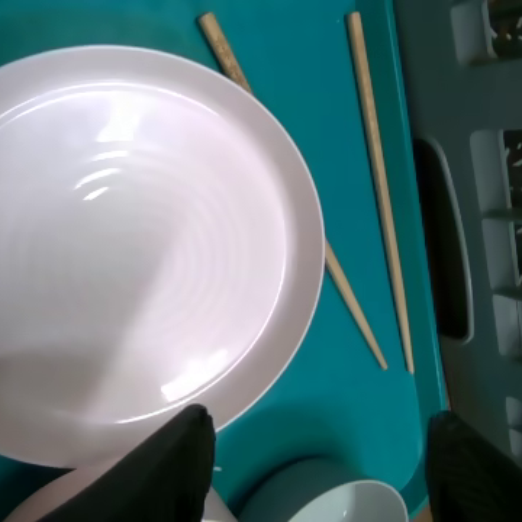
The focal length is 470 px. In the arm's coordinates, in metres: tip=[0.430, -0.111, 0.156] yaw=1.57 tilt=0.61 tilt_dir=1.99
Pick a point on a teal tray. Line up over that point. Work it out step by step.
Teal tray: at (344, 411)
Where the gripper would land: (142, 272)
Gap right in the image ≈ 0.123 m
Gap up in the image ≈ -0.112 m
Image right, in the arm's axes = (cos(yaw), sin(yaw)) = (cos(1.57), sin(1.57)) = (0.001, 1.000)
Image up, in the arm's axes = (-sin(yaw), cos(yaw)) = (-1.000, 0.001)
Move = gap right × image right + gap up × image up = 0.123 × (0.001, 1.000) + (-0.112) × (-1.000, 0.001) = (0.112, 0.123) m
New position = tip + move = (0.430, -0.111) + (0.112, 0.123) = (0.542, 0.012) m
Length of the move = √(0.112² + 0.123²) = 0.166 m
Already lined up (within 0.02 m)? 0.166 ≥ 0.02, so no
